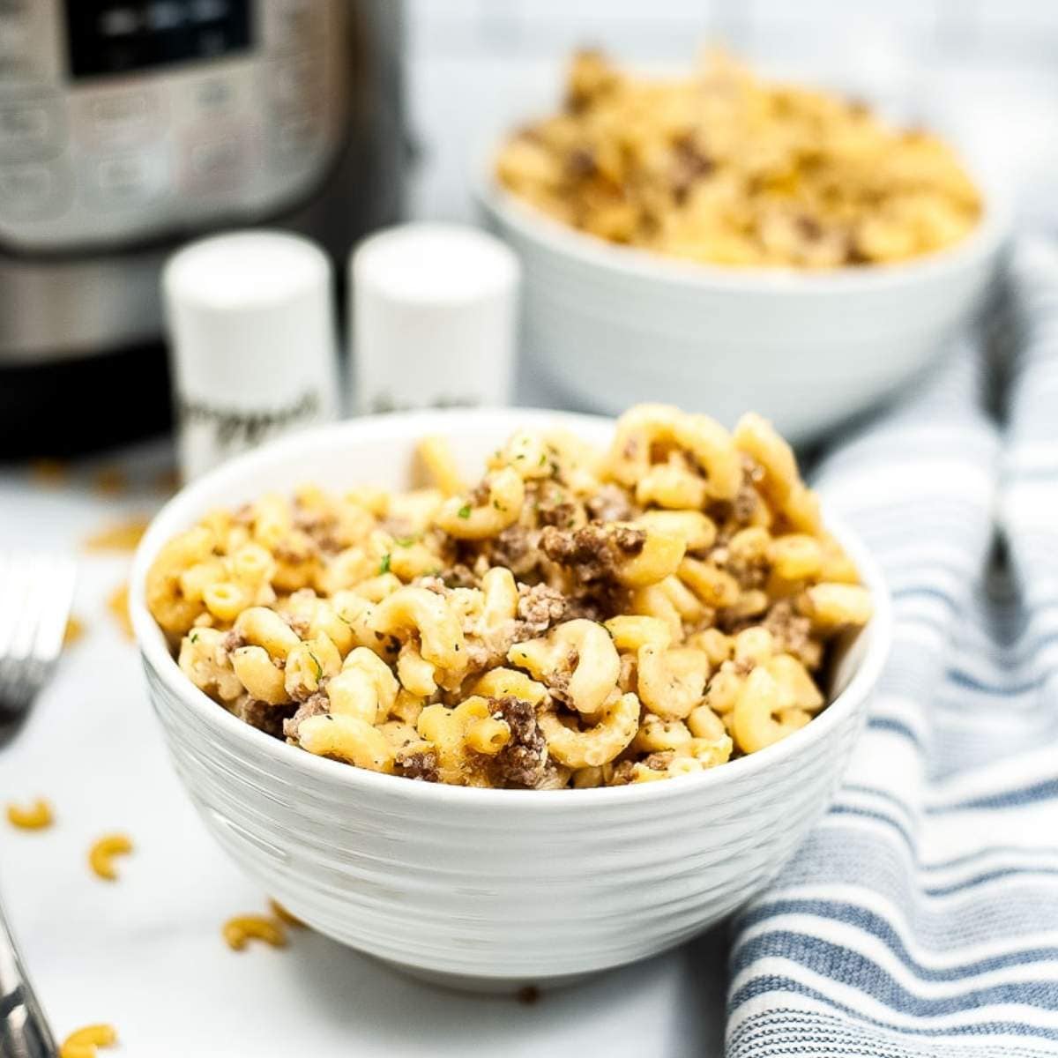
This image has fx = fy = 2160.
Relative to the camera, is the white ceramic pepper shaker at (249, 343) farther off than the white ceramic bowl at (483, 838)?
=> Yes.
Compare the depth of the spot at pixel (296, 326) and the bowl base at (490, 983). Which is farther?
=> The spot at pixel (296, 326).
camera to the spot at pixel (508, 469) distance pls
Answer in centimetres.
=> 46.6 cm.
